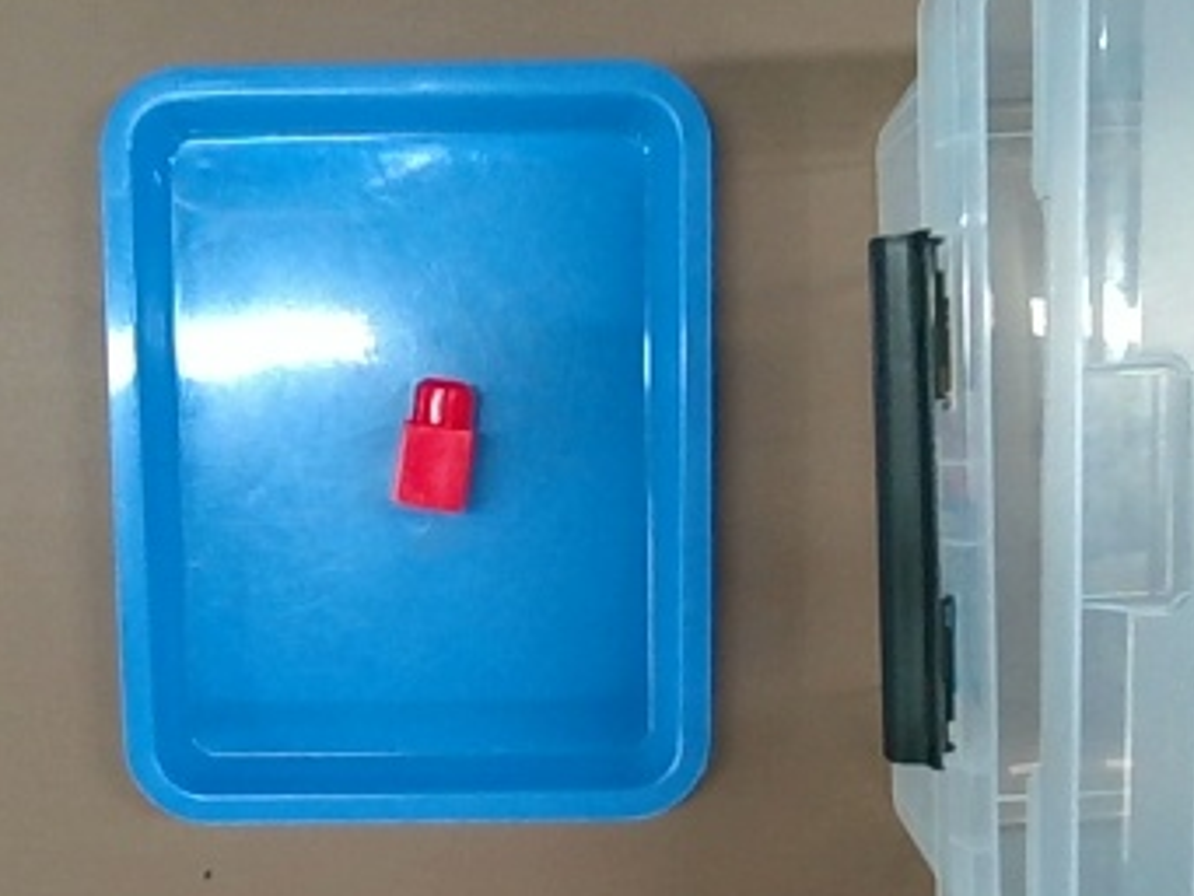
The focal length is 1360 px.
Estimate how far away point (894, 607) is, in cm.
46.5
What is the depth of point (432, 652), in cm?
63.3
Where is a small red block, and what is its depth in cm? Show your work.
Position in the image: (442, 446)
Edge pixels: (430, 508), (448, 380)
Size in the image = √((448 − 430)² + (508 − 380)²) = 129 px
Actual size ≈ 5.7 cm
Distance = focal length × actual size / size in the image = 1360 × 5.7 / 129 = 60.1 cm
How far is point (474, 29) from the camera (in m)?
0.602
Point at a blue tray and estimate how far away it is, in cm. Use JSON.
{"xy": [222, 642], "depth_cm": 63.1}
